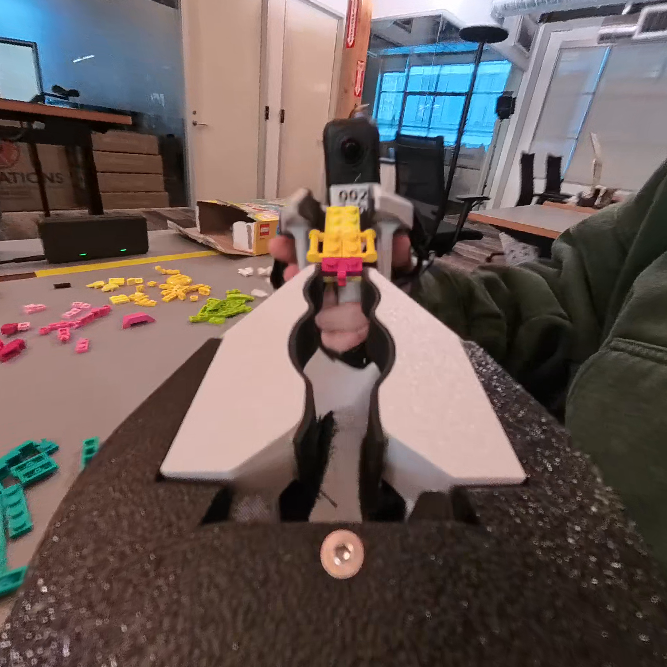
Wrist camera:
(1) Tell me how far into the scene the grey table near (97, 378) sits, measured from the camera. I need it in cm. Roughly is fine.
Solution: ~29 cm
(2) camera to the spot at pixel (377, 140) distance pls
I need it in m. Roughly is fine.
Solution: ~0.26 m
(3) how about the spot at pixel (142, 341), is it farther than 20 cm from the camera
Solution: yes
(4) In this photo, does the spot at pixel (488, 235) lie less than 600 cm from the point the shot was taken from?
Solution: yes
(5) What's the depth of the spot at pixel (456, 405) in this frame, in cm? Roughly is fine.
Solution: ~8 cm
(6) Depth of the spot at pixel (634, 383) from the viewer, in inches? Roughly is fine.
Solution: ~7 in
